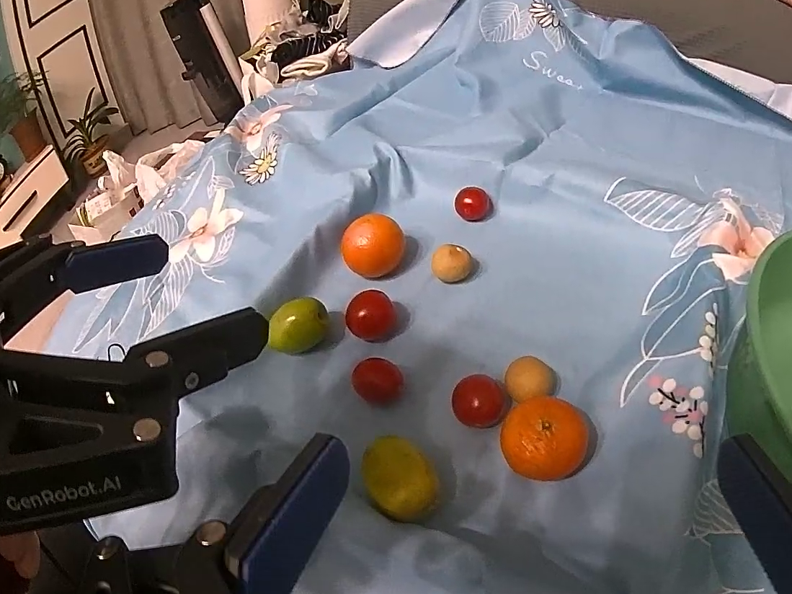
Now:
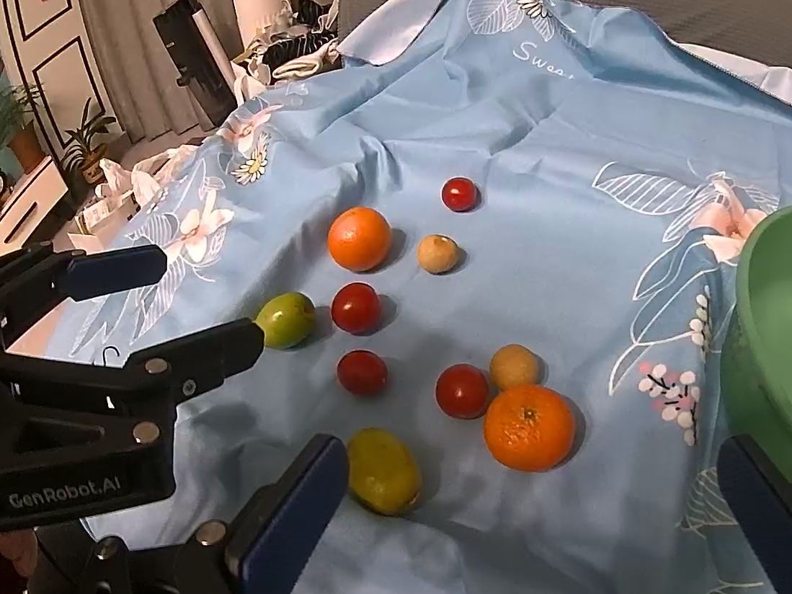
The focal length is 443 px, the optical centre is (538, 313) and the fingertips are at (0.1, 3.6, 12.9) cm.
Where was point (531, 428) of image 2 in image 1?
[548, 439]
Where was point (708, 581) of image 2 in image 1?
[711, 587]
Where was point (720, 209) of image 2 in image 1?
[727, 227]
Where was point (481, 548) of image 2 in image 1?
[501, 555]
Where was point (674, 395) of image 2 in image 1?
[683, 409]
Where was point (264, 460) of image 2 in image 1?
[275, 465]
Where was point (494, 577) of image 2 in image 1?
[515, 583]
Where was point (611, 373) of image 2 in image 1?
[622, 386]
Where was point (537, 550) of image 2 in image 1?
[550, 556]
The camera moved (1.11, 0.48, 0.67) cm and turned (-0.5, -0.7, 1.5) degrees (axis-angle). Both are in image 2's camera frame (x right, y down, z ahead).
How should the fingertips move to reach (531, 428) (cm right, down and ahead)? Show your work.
Same point in image 1: (548, 439)
Lens distortion: small
Corrected for the turn = (548, 439) rotated by (0.5, 0.7, -1.5) degrees = (557, 435)
Disparity in x = 557 − 531 = 26 px
Pixels from centre = 557 − 538 = 19 px
Depth = (focal length × move right − pixels from centre × move ahead) / disparity = (443 × 1.11 − 19 × 0.67) / 26 = (491.73 − 12.73) / 26 = 479 / 26 = 18.4 cm
Right of the camera = (x − centre x) × depth / focal length = (531 − 538) × 18.4 / 443 = -0.3 cm
Down from the camera = (y − centre y) × depth / focal length = (428 − 313) × 18.4 / 443 = 4.8 cm
Offset = (right, down, depth) − fingertips = (-0.3, 4.8, 18.4) − (0.1, 3.6, 12.9) = (-0.4, 1.2, 5.5) cm
Would the fingertips close on that exact spot? no
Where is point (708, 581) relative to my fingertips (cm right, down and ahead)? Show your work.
Same point in image 1: (711, 587)
Lens distortion: too large to triangulate
Estimated depth ≈ 16.1 cm
Right of the camera ≈ 7.6 cm
Down from the camera ≈ 12.0 cm
Offset = (right, down, depth) − fingertips = (7.6, 12.0, 16.1) − (0.1, 3.6, 12.9) = (7.5, 8.4, 3.2) cm
Would the fingertips close on that exact spot? no
